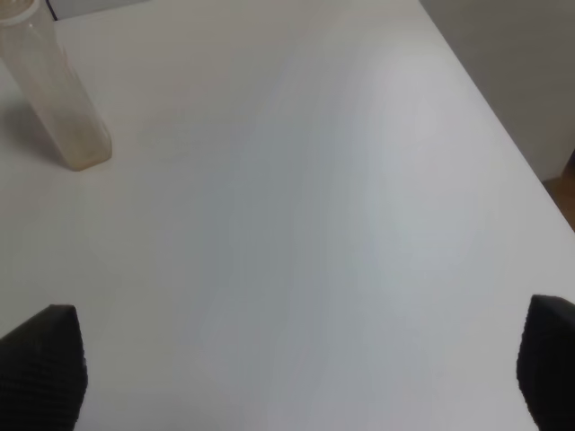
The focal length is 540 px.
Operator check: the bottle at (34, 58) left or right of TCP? left
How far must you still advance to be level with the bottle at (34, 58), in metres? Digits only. 0.319
